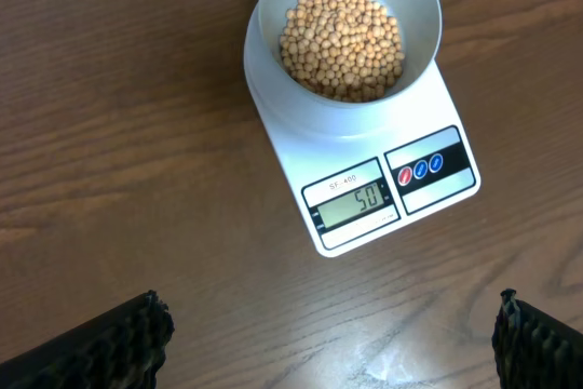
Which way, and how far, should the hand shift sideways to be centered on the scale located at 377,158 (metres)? 0.034 to the right
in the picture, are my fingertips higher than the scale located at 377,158 no
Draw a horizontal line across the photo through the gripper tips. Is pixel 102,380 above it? no
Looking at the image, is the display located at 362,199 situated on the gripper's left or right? right
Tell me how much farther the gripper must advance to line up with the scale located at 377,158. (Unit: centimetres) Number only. 19.9
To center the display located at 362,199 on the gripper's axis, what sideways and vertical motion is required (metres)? 0.022 to the right; 0.057 down
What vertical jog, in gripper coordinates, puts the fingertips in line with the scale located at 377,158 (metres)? 0.027 down
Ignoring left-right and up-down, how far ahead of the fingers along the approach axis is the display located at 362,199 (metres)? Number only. 0.184
